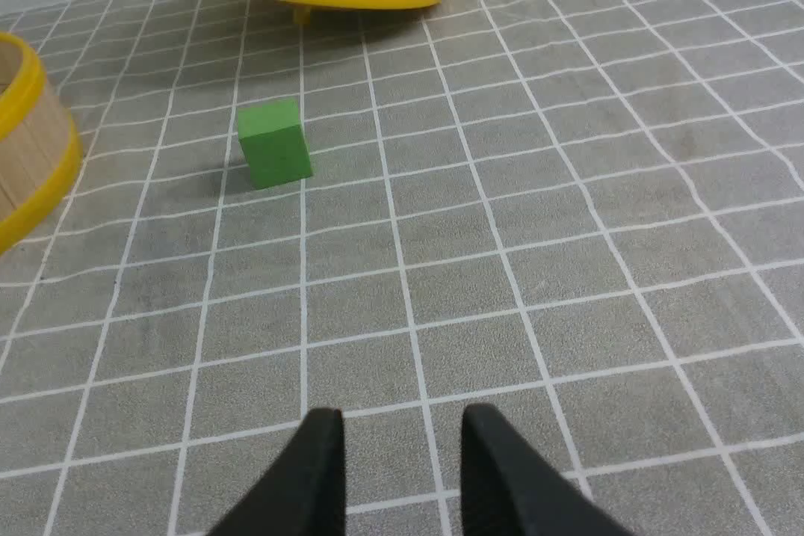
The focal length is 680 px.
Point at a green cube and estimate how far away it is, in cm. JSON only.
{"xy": [266, 122], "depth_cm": 39.0}
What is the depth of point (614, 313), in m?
0.287
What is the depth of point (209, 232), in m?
0.379
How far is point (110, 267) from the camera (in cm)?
37.1
